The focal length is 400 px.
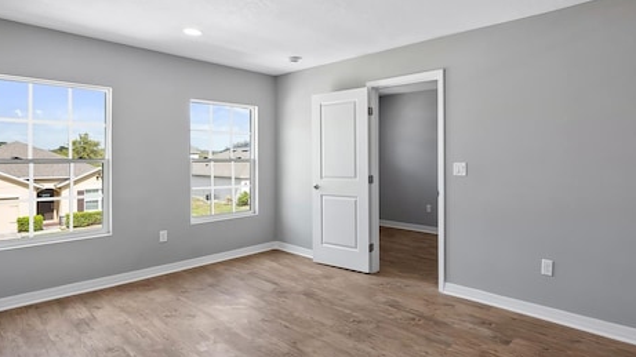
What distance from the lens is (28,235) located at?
12.5 ft

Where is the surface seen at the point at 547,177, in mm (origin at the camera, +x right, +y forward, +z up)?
(1798, 2990, 11)

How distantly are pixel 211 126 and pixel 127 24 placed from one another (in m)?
1.64

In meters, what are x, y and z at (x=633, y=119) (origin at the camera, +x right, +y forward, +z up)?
(2.16, 2.56, 0.41)

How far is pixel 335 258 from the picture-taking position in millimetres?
4642

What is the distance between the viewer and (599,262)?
2710 mm

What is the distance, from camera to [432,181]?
678cm

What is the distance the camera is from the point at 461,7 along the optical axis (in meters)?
2.98

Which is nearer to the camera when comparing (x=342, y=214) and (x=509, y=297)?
(x=509, y=297)

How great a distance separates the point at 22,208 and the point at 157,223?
45.1 inches

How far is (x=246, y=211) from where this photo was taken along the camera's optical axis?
17.8ft

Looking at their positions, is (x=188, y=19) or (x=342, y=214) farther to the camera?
(x=342, y=214)

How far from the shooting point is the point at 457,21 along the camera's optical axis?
327 cm

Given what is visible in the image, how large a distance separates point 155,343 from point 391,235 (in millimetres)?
4484

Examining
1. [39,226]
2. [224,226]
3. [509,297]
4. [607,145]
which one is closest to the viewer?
[607,145]

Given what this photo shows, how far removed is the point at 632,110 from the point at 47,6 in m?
4.30

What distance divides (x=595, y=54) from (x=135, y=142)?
4.20 m

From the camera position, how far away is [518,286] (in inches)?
124

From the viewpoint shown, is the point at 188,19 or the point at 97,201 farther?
the point at 97,201

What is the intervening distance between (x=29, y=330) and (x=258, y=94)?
345 centimetres

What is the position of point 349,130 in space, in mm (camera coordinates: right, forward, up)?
(371, 4501, 536)

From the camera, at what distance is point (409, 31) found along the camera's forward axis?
356 centimetres

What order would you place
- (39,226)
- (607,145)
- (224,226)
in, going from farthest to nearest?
1. (224,226)
2. (39,226)
3. (607,145)
